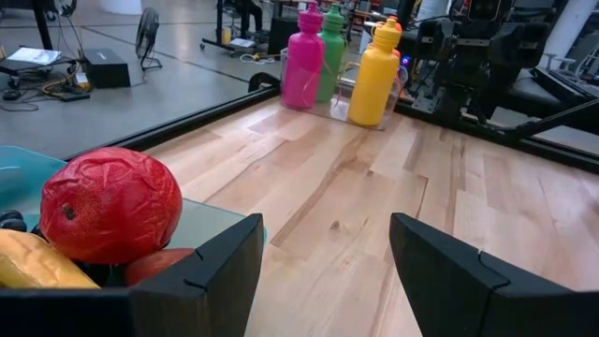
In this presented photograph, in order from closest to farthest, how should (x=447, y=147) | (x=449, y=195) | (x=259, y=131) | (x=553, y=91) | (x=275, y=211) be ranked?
1. (x=275, y=211)
2. (x=449, y=195)
3. (x=259, y=131)
4. (x=447, y=147)
5. (x=553, y=91)

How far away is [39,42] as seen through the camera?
3.238m

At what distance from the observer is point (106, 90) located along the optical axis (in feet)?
8.758

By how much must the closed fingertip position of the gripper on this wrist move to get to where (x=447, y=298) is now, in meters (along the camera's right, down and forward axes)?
(0.026, 0.012, -0.036)

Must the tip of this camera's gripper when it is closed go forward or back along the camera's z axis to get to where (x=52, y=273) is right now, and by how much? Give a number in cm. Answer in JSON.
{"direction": "forward", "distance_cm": 5.8}

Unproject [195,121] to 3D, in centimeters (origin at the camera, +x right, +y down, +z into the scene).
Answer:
(-17.5, -8.2, 49.6)

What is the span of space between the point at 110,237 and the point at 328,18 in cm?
59.2

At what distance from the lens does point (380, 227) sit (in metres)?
0.366

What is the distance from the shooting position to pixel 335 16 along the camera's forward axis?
63.0cm

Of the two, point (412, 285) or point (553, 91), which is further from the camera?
point (553, 91)

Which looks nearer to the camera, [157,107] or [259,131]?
[259,131]

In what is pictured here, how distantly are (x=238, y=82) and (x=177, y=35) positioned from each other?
2.263 m

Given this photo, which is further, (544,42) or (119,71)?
(119,71)

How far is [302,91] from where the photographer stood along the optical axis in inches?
24.88

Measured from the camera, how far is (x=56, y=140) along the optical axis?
189.1 centimetres

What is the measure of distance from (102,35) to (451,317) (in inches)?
196.03

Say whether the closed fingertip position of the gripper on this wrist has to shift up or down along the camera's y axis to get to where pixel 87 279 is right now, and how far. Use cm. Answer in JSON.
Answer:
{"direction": "down", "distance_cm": 4.4}

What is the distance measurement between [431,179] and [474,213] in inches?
3.42

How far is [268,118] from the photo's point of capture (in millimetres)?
588

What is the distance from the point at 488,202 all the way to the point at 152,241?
45.7cm

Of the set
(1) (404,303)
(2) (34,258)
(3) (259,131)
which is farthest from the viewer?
(3) (259,131)

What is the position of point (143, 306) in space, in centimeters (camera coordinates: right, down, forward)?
(-2.0, 1.7, 3.8)

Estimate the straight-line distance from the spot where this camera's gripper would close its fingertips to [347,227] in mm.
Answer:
257

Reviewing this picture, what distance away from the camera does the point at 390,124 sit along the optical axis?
66.8cm

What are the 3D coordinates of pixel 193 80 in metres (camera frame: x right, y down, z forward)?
(-1.156, -0.960, 3.204)

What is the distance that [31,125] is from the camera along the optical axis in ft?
6.538

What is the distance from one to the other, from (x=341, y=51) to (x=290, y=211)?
0.431m
